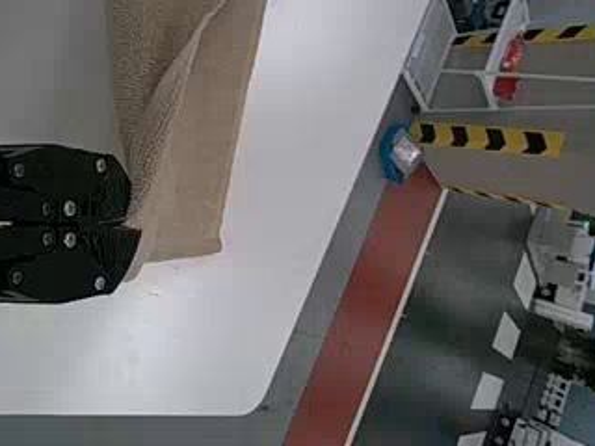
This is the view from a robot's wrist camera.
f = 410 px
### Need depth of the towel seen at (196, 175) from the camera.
Roughly 40.3 cm

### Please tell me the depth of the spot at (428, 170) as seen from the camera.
Roughly 287.5 cm

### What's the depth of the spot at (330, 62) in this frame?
Roughly 55.6 cm

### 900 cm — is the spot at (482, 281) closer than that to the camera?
Yes

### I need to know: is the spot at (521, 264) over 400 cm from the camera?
Yes

